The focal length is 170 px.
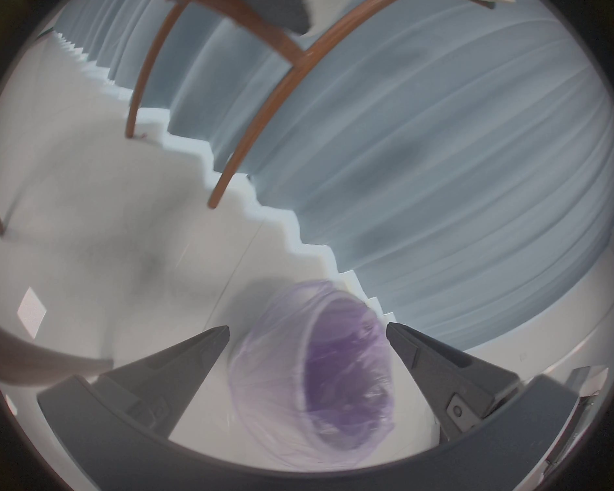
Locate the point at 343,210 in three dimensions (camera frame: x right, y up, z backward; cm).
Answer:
(10.3, 9.7, -46.3)

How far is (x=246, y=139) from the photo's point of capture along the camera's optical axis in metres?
0.268

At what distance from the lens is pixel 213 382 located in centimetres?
23.7

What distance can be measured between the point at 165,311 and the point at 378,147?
622 mm

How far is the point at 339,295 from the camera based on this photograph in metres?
0.248

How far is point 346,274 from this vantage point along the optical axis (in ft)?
2.583

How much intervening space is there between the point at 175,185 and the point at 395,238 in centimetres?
67.6

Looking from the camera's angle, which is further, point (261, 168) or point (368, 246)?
point (368, 246)

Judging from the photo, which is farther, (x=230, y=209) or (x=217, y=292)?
(x=230, y=209)

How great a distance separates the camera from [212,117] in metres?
0.366

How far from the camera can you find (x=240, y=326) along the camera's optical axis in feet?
1.106

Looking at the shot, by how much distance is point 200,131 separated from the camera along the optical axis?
40.0 centimetres

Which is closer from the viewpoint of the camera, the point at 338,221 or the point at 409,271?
the point at 338,221

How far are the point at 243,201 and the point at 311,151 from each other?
0.878ft

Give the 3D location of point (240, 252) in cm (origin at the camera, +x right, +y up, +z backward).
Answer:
(-17.7, -1.9, -43.1)

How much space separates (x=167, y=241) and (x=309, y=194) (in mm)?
423

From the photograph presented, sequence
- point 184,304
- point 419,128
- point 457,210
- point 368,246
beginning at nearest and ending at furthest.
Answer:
point 184,304
point 419,128
point 457,210
point 368,246

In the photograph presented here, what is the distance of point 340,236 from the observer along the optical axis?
2.104 ft

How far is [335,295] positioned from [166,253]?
34.1cm

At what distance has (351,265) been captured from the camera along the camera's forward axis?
62.0cm

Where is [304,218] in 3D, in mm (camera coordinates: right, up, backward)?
(-8, 87, -548)

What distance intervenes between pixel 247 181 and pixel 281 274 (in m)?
0.306

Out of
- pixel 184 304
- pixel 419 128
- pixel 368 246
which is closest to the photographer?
pixel 184 304
